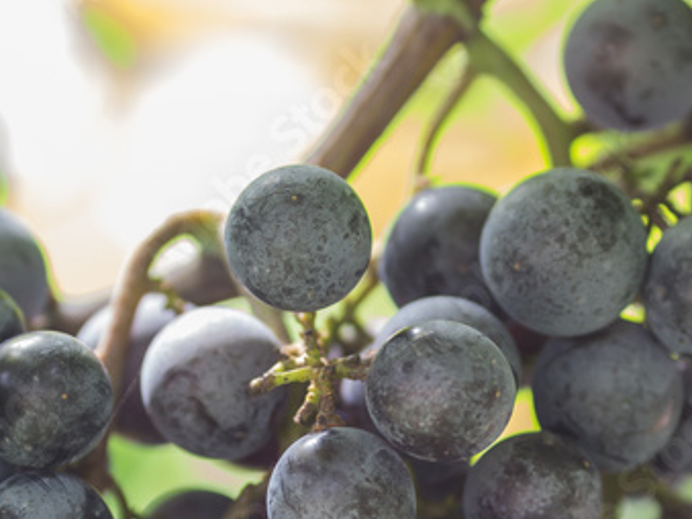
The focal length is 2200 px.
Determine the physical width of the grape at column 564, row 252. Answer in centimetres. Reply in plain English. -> Width-wise, the grape at column 564, row 252 comes in at 1.9 cm.
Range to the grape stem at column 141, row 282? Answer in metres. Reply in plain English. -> The distance between the lens and the grape stem at column 141, row 282 is 0.273 m.
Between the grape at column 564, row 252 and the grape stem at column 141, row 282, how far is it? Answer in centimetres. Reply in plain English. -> The vector from the grape stem at column 141, row 282 to the grape at column 564, row 252 has a length of 5.4 cm.
